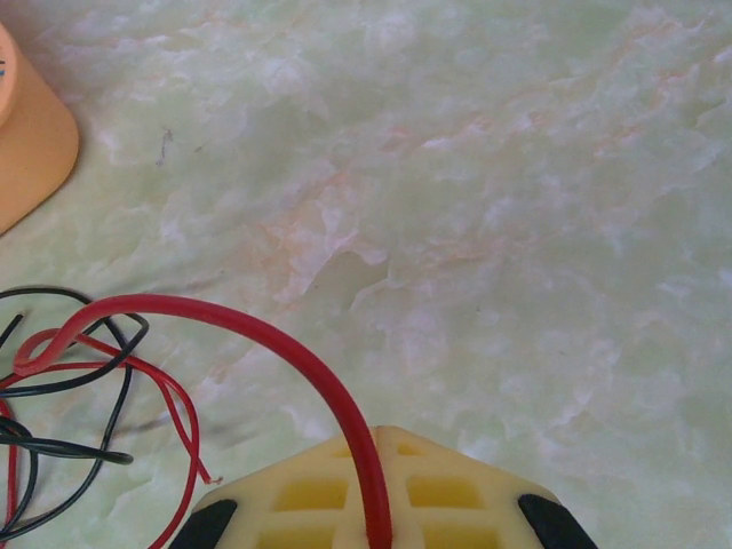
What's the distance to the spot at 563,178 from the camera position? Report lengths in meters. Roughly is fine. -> About 0.25 m
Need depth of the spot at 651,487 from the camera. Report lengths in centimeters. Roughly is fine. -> About 20 cm
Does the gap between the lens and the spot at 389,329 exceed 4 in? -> Yes
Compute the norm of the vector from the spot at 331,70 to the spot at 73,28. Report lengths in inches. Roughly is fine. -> About 7 in
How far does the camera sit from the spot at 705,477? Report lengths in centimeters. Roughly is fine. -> About 20 cm
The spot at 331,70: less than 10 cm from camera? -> No
